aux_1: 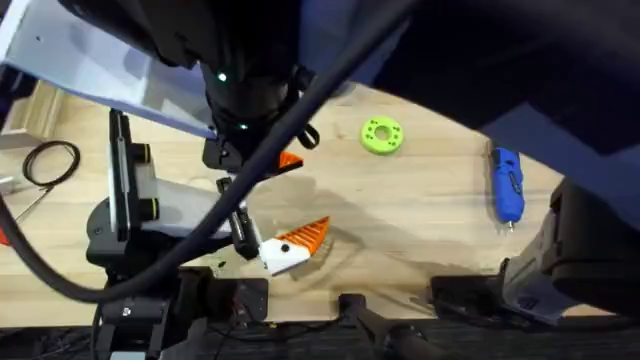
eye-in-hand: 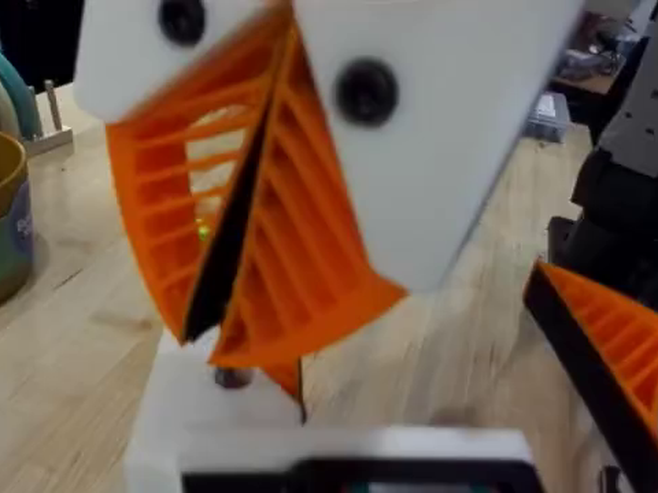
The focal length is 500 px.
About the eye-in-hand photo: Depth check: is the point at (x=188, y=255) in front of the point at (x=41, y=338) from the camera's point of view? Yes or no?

Yes.

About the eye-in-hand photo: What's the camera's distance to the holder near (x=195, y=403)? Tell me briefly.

The camera is separated from the holder near (x=195, y=403) by 120 mm.

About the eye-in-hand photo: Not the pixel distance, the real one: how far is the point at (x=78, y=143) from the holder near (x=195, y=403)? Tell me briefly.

The point at (x=78, y=143) and the holder near (x=195, y=403) are 563 mm apart.

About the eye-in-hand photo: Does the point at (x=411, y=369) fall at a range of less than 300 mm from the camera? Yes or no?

No.

